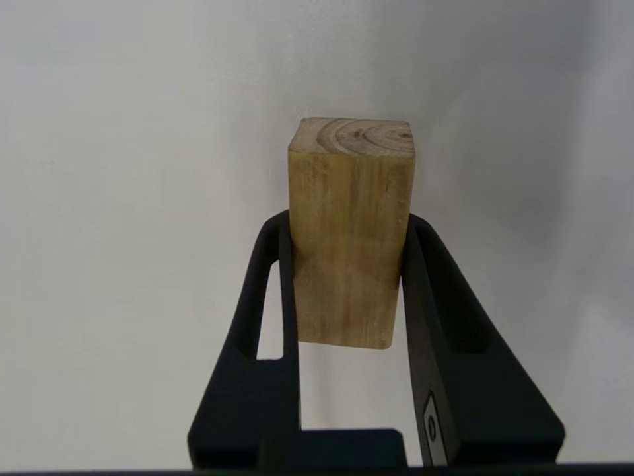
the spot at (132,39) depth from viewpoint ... 13.4 cm
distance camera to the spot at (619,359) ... 16.2 cm
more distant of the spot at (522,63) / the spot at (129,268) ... The spot at (129,268)
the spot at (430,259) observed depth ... 10.5 cm
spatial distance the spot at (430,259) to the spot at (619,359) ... 11.3 cm
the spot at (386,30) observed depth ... 12.2 cm
